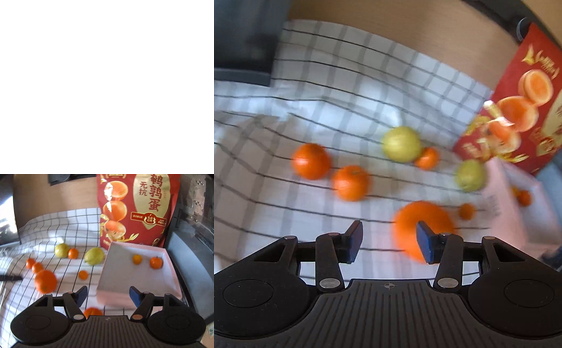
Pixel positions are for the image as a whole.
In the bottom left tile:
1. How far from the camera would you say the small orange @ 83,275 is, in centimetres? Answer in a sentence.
The camera is separated from the small orange @ 83,275 by 28.4 cm.
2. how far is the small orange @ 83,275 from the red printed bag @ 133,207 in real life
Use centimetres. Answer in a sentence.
In the real scene, the red printed bag @ 133,207 and the small orange @ 83,275 are separated by 25.1 cm, point to point.
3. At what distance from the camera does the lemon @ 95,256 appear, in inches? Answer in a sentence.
Seen from the camera, the lemon @ 95,256 lies at a depth of 12.2 in.
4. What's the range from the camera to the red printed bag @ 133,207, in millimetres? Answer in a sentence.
Looking through the camera, the red printed bag @ 133,207 is about 255 mm away.
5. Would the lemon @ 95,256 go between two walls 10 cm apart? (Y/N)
Y.
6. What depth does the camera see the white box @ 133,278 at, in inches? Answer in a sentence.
Relative to the camera, the white box @ 133,278 sits at a depth of 11.7 in.
